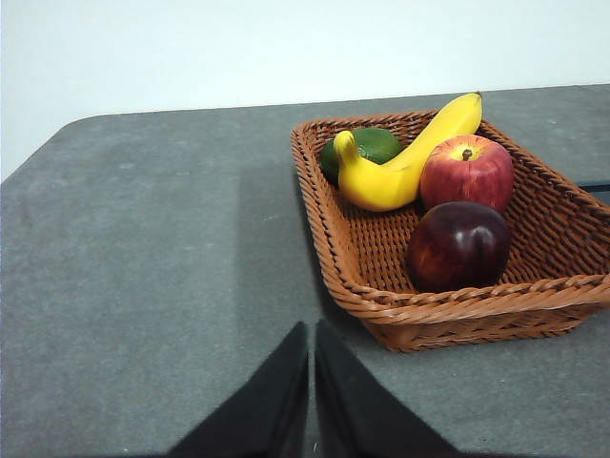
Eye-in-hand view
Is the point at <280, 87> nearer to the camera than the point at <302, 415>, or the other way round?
the point at <302, 415>
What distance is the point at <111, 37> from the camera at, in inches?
roughly 24.2 inches
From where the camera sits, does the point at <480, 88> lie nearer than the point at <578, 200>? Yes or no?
no
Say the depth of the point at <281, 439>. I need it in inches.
roughly 3.1 inches
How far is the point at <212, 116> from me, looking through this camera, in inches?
roughly 26.1 inches
